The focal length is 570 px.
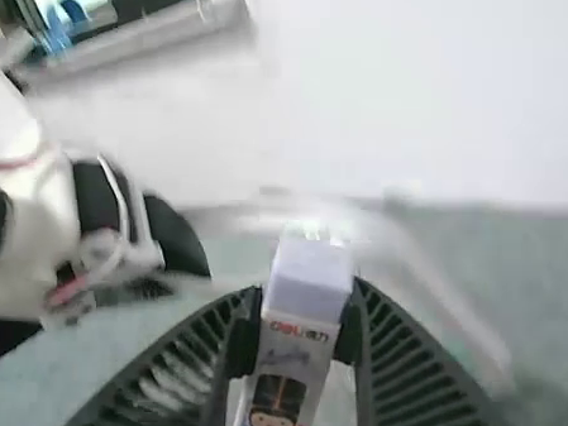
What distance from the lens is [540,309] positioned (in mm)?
406

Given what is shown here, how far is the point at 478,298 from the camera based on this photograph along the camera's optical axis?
44.2cm

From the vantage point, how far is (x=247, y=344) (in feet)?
0.397

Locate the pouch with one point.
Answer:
(333, 221)

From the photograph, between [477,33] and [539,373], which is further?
[477,33]

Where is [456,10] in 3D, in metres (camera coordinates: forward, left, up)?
(0.495, -0.155, 0.182)

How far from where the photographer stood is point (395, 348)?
4.11 inches

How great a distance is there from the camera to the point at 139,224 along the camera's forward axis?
27.4cm

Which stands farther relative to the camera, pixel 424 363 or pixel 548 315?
pixel 548 315

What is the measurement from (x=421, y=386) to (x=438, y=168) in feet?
1.770

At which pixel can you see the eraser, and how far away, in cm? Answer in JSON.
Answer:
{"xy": [291, 364], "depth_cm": 12.8}

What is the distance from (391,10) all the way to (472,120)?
0.134 metres

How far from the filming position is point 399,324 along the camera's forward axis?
0.112m

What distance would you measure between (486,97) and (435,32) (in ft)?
0.258

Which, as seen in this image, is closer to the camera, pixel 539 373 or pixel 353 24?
pixel 539 373

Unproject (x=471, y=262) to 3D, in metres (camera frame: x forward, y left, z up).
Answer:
(0.485, -0.162, -0.043)

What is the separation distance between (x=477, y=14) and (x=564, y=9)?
0.243 feet

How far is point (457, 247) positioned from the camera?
20.09 inches

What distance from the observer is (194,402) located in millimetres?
93
